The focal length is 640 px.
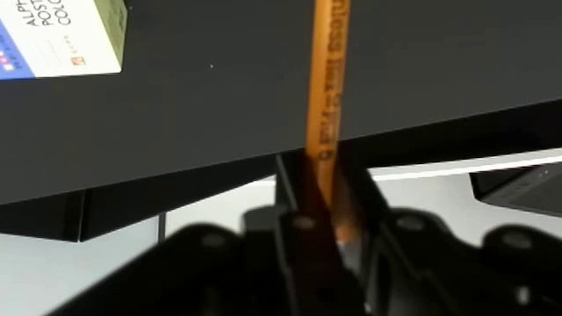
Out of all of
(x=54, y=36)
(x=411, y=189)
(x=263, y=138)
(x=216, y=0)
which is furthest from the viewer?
(x=411, y=189)

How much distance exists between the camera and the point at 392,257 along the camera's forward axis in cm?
12.6

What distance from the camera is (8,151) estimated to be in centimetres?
49.7

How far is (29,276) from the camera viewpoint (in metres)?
1.01

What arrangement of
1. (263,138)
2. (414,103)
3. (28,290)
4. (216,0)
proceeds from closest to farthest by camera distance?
(216,0), (414,103), (263,138), (28,290)

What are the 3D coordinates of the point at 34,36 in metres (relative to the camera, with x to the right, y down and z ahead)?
(-0.124, -0.061, 0.310)

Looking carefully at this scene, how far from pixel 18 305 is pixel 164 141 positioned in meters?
0.64

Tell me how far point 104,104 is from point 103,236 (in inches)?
26.95

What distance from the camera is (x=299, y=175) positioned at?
0.16 meters

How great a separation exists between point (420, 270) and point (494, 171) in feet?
4.11

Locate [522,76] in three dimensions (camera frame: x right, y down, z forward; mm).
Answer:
(158, -54, 445)

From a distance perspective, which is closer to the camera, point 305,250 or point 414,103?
point 305,250

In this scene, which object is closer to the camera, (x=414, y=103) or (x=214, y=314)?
(x=214, y=314)

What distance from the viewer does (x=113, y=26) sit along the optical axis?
1.072ft

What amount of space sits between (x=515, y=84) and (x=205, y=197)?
1.745 feet

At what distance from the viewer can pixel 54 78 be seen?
1.361 feet

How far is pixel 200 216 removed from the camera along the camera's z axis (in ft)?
3.89

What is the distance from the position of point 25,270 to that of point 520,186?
905mm

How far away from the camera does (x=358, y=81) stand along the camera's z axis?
43.8 cm

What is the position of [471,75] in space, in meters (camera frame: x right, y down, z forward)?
(0.124, -0.055, 0.439)

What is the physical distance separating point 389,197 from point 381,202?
47.60 inches

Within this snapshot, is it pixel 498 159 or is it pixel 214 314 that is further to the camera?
pixel 498 159

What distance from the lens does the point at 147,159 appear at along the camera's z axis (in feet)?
1.71
